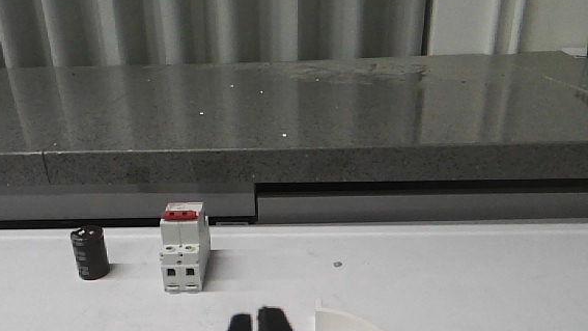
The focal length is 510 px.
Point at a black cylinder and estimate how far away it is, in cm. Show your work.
Pixel: (88, 253)
Endpoints: (84, 226), (95, 279)
Span in pixels = √((95 - 84)² + (279 - 226)²) = 54 px
Real span ≈ 5.3 cm
Depth = focal length × real span / span in pixels = 510 × 5.3 / 54 = 50.1 cm
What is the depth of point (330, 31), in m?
1.077
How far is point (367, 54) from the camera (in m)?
1.090
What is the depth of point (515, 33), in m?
1.085
